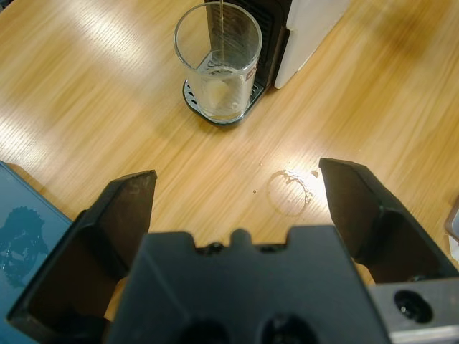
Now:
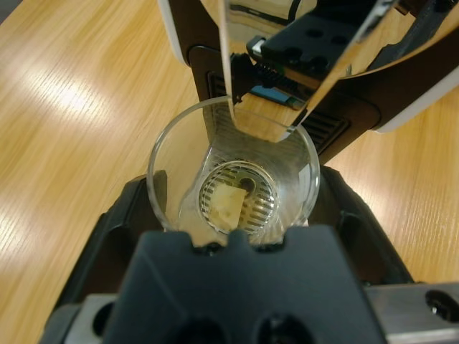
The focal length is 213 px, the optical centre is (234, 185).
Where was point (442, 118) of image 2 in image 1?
[391, 81]
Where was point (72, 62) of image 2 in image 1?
out of view
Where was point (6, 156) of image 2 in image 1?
[73, 33]
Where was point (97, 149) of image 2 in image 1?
[135, 42]
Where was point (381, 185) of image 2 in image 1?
[324, 114]
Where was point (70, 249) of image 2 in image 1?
[105, 100]
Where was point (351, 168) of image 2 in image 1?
[306, 97]
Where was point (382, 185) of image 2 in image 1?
[324, 113]
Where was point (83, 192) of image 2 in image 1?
[120, 67]
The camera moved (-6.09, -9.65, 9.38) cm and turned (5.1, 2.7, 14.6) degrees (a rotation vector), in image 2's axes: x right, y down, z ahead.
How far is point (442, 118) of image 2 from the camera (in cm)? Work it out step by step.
Same point in image 1: (391, 81)
Lens distortion: too large to triangulate
Depth ≈ 22.6 cm
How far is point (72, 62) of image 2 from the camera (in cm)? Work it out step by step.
Same point in image 1: out of view, so can't triangulate
Depth ≈ 23.5 cm
